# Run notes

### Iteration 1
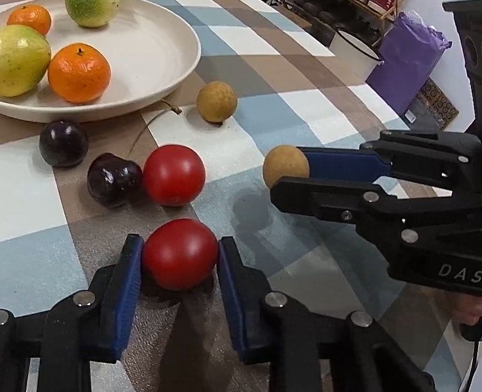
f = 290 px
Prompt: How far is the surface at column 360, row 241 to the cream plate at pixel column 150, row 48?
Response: About 0.253 m, straight-line.

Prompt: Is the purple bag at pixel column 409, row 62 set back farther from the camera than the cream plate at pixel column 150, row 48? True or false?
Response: True


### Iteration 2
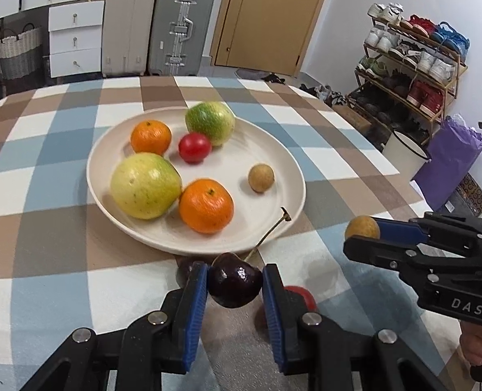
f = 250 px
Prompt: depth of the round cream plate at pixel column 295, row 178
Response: About 0.274 m.

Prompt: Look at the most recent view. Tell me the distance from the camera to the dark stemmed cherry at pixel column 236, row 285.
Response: Depth: 0.113 m.

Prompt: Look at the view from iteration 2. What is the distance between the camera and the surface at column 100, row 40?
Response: 1.264 m from the camera.

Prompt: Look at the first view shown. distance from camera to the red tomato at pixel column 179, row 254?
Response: Approximately 0.111 m.

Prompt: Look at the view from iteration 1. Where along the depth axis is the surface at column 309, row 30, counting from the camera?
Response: About 1.556 m from the camera.

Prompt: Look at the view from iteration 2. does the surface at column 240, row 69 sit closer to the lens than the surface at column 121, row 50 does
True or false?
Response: False

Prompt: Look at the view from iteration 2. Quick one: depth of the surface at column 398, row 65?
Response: Around 1.432 m.

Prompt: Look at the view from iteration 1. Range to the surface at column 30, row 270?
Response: 0.115 m or so.

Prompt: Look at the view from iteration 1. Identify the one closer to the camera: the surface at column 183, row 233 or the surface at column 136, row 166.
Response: The surface at column 183, row 233, it seems.

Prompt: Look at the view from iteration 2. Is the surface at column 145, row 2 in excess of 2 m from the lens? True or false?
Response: False

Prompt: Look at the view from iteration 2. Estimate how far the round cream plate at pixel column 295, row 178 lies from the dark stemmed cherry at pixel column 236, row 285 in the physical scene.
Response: 0.182 m

